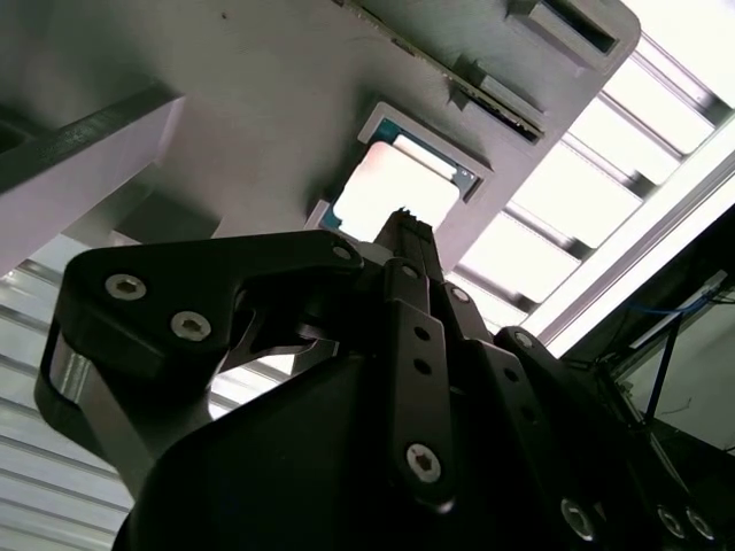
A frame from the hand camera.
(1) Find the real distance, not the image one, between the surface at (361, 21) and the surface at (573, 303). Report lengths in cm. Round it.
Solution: Just about 18 centimetres.
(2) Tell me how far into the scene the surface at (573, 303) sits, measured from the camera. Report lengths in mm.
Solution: Maybe 243 millimetres.
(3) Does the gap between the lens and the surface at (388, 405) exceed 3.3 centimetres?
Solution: yes
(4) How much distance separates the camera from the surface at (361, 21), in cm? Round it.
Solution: The depth is 17 centimetres.
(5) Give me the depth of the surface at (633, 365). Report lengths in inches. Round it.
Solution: Maybe 47 inches.
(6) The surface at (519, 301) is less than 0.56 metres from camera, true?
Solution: yes
